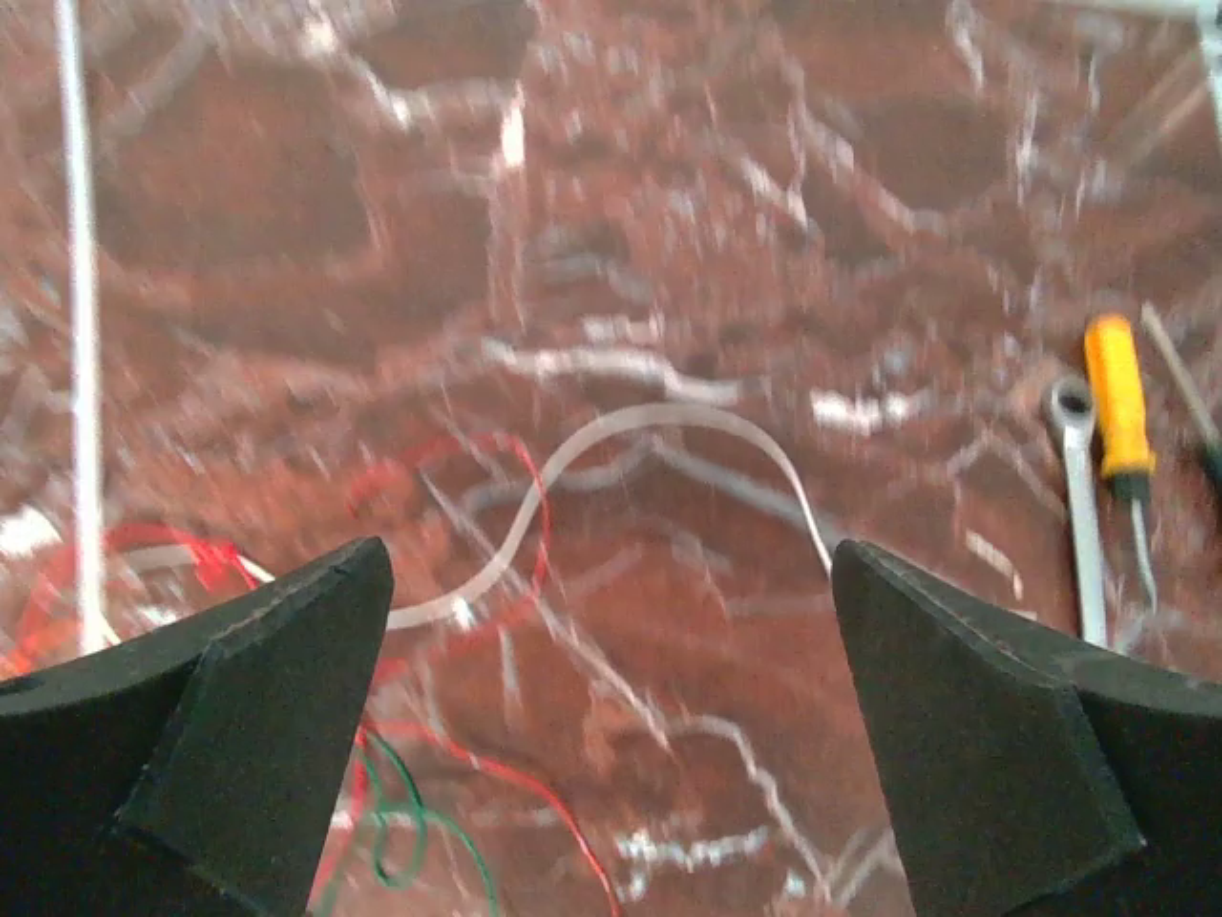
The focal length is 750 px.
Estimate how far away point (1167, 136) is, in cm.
39.2
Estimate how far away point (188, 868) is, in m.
0.08
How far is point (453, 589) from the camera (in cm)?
29.1
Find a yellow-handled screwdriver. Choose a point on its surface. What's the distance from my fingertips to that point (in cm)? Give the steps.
Where the fingertips would meet: at (587, 555), depth ≈ 14.9 cm
Yellow-handled screwdriver: at (1114, 371), depth ≈ 32.5 cm
Ahead = object depth − fingertip depth = 32.5 − 14.9 = 17.6 cm
Right of the fingertips ≈ 22.4 cm
Down from the fingertips ≈ -5.9 cm
Total distance = √(ahead² + right² + down²) = √(17.6² + 22.4² + (-5.9)²) = 29.1 cm
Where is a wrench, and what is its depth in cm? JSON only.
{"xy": [1072, 405], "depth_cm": 32.6}
